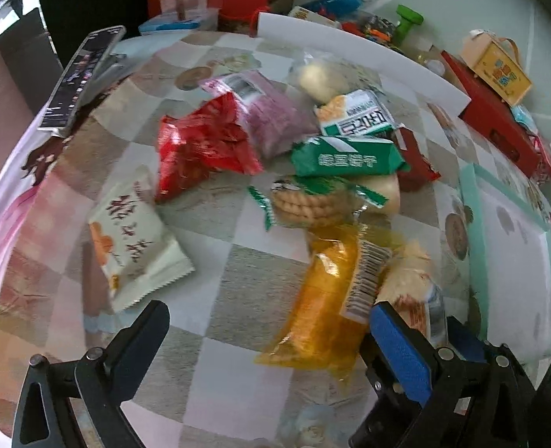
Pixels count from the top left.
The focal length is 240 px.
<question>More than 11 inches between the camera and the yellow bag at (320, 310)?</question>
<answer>No</answer>
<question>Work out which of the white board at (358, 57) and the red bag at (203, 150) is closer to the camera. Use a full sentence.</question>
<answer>Comparing the white board at (358, 57) with the red bag at (203, 150), the nearer to the camera is the red bag.</answer>
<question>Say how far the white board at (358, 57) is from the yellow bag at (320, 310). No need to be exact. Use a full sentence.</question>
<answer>The real-world distance between the white board at (358, 57) and the yellow bag at (320, 310) is approximately 40 centimetres.</answer>
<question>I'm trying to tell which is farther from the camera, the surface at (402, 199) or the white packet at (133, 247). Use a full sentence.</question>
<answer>Between the white packet at (133, 247) and the surface at (402, 199), the one that lies farther from the camera is the surface at (402, 199).</answer>
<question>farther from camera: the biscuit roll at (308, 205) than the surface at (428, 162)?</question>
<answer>No</answer>
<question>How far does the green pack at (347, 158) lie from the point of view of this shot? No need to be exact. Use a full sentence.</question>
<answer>The camera sees the green pack at (347, 158) at a depth of 16 centimetres.</answer>
